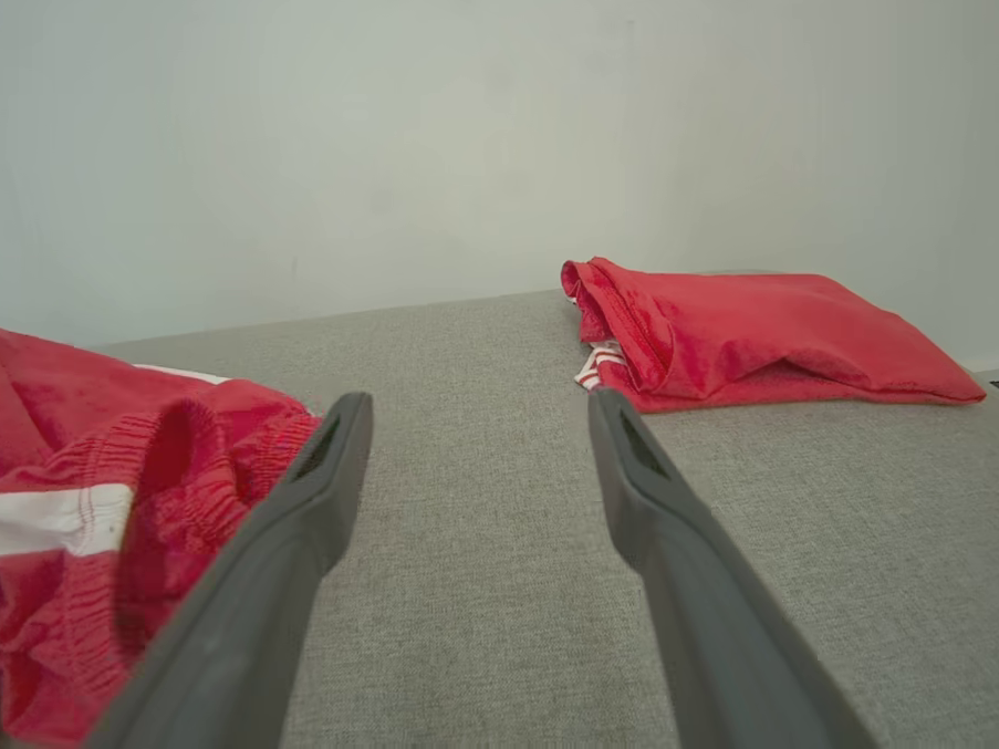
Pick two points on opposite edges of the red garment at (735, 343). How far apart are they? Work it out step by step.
True span ≈ 21.2 cm
Edges: (580, 331), (952, 361)
Span in pixels = sqrt((952 - 580)^2 + (361 - 331)^2) = 373 px
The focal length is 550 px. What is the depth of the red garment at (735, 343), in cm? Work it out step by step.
Depth = focal length * true span / span in pixels = 550 * 21.2 / 373 = 31.3 cm
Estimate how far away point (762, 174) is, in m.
0.606
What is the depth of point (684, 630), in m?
0.069
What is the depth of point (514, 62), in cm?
53.6
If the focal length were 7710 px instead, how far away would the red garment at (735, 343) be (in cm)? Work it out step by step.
Depth = focal length * true span / span in pixels = 7710 * 21.2 / 373 = 438.2 cm
